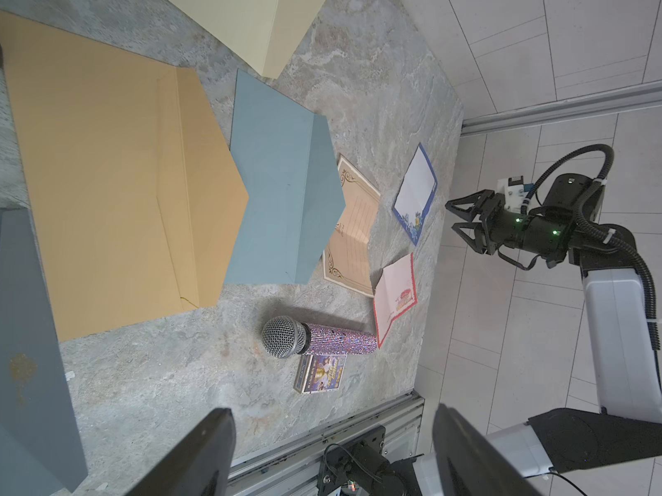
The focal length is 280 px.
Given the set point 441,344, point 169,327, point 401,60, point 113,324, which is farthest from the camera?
point 441,344

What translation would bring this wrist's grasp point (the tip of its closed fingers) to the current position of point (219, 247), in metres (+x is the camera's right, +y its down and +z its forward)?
(-0.121, -0.054, 0.207)

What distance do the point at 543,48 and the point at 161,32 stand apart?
2.041ft

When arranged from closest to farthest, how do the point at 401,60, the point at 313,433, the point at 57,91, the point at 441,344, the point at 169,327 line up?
1. the point at 57,91
2. the point at 169,327
3. the point at 313,433
4. the point at 401,60
5. the point at 441,344

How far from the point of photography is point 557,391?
0.573 meters

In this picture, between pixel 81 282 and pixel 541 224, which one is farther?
pixel 541 224

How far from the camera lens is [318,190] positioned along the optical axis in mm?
386

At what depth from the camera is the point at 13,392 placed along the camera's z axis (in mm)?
206

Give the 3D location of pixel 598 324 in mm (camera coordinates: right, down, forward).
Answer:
(361, 96, 363)

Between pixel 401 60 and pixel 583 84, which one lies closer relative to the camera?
pixel 401 60

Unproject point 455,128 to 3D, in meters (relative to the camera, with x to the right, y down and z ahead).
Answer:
(0.313, -0.279, 0.703)

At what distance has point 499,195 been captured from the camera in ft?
1.725

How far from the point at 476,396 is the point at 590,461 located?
1.193 feet

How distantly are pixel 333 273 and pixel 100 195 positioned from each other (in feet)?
0.867

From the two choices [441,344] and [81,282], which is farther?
[441,344]

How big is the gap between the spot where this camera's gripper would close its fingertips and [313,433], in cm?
43.9

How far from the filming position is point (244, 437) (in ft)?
1.169

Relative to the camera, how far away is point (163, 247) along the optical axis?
268 mm

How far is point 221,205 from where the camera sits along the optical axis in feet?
0.957

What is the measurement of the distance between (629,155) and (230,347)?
31.67 inches

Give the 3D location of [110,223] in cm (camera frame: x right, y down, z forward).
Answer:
(-18.7, -1.9, 23.9)

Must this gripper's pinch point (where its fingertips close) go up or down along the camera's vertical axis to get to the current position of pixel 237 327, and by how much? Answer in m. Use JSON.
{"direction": "down", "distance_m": 0.037}

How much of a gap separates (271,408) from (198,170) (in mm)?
306

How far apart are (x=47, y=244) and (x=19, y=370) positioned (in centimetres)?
9.1

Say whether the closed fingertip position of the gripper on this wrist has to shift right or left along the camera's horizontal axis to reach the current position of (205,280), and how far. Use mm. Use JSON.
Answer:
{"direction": "left", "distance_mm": 135}

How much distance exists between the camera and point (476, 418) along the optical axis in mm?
667

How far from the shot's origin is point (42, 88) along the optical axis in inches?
8.10
